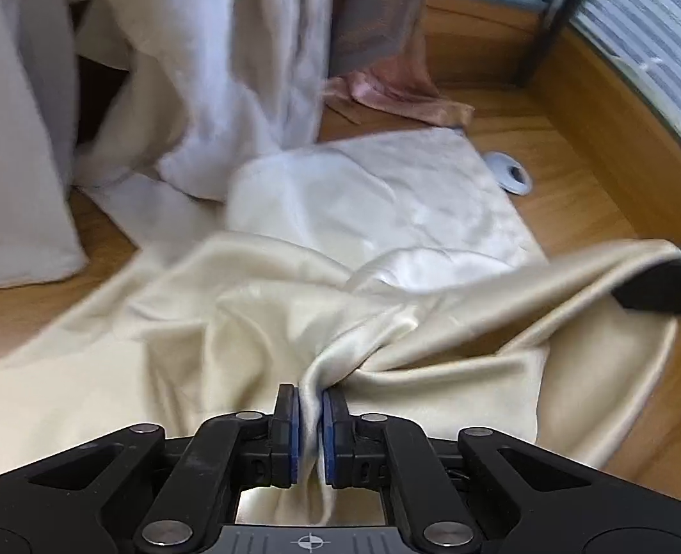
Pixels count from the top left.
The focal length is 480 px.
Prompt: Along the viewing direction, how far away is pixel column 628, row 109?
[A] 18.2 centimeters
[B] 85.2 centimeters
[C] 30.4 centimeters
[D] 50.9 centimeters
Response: D

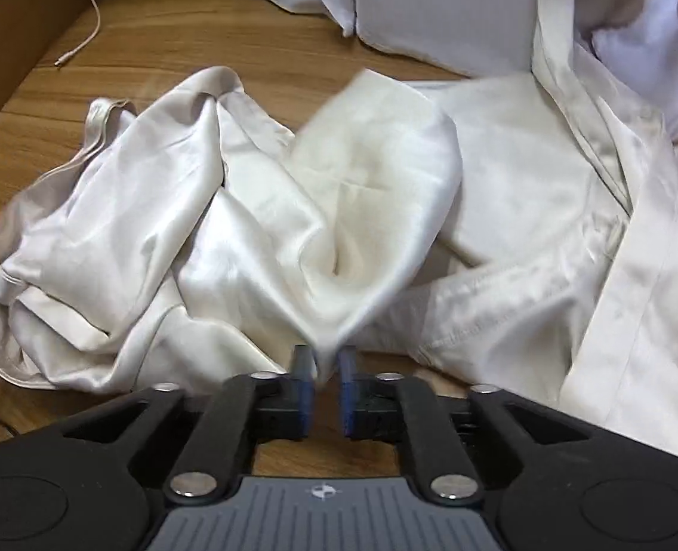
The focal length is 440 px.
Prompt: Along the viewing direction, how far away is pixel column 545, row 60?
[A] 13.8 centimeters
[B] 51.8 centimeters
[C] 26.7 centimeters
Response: C

